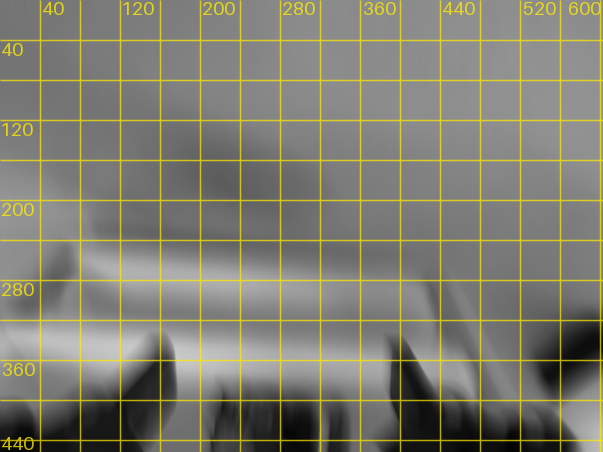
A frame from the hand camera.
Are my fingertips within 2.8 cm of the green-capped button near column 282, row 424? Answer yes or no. No.
